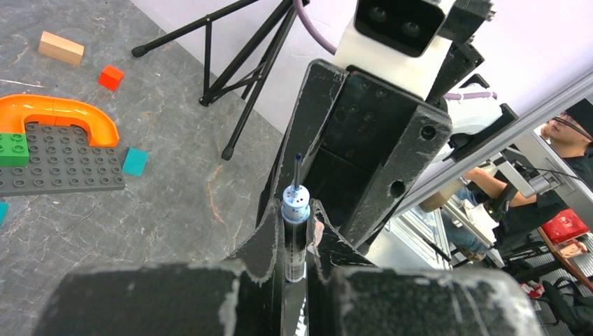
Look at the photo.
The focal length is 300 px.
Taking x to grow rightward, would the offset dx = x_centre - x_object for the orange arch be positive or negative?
positive
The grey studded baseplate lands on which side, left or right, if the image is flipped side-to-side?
right
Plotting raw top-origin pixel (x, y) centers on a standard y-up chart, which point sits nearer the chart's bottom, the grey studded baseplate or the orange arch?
the orange arch
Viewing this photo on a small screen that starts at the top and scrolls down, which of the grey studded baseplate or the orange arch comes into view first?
the orange arch
